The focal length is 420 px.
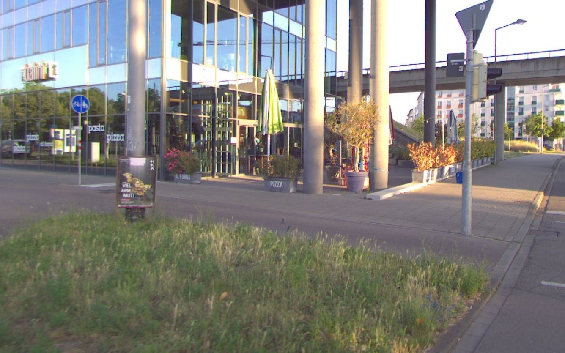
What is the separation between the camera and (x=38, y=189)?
12325 millimetres

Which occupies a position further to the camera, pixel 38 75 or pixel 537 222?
pixel 38 75

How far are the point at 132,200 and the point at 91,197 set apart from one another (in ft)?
12.0

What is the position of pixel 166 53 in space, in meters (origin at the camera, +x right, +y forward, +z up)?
(-4.30, 15.69, 4.44)

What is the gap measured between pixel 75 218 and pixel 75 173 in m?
12.6

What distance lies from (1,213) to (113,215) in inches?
106

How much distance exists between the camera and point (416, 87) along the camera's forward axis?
32.9m

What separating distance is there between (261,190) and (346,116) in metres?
3.39

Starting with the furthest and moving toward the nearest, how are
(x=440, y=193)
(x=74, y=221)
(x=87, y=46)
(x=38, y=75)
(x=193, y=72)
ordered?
(x=38, y=75) > (x=87, y=46) > (x=193, y=72) > (x=440, y=193) > (x=74, y=221)

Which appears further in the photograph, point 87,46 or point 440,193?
point 87,46

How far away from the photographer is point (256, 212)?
8.94 meters

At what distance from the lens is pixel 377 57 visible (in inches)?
496

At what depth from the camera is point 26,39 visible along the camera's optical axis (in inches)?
842

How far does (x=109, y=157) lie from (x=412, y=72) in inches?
908

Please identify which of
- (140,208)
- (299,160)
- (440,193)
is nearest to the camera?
(140,208)

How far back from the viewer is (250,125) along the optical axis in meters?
19.8

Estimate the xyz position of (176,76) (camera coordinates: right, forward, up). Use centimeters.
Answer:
(-402, 1618, 370)

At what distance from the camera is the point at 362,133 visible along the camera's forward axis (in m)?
12.3

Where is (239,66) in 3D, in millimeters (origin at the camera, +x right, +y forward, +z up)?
(-1942, 18948, 4814)

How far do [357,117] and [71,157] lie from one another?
1106 inches

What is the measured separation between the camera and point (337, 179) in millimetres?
17155

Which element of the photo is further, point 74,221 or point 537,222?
point 537,222

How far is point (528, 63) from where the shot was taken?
26.8m
